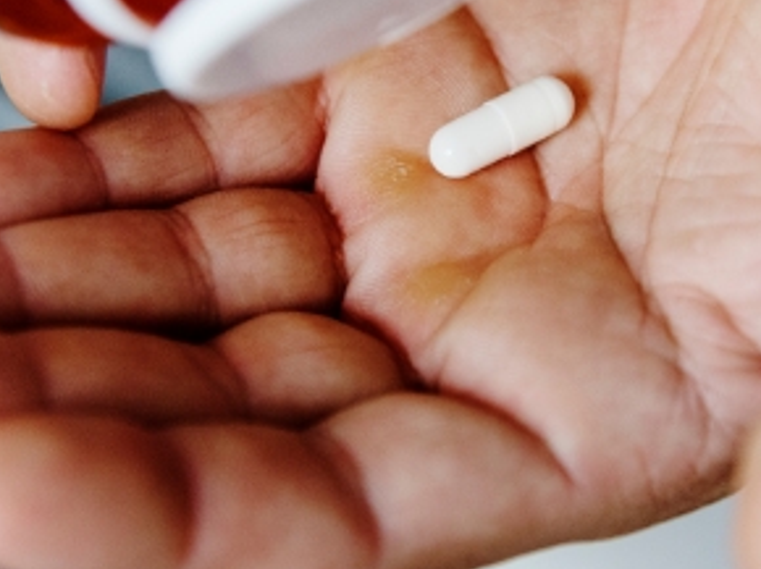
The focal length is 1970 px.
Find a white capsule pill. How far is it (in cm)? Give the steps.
Pixel: (502, 127)
Endpoints: (434, 161), (570, 93)
Apparent size = sqrt((570 - 434)**2 + (161 - 93)**2) = 152 px
Actual size ~ 1.9 cm
Depth = focal length * actual size / apparent size = 1970 * 1.9 / 152 = 24.6 cm
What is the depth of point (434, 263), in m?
0.233
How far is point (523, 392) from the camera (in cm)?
20.8
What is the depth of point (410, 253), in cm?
23.5
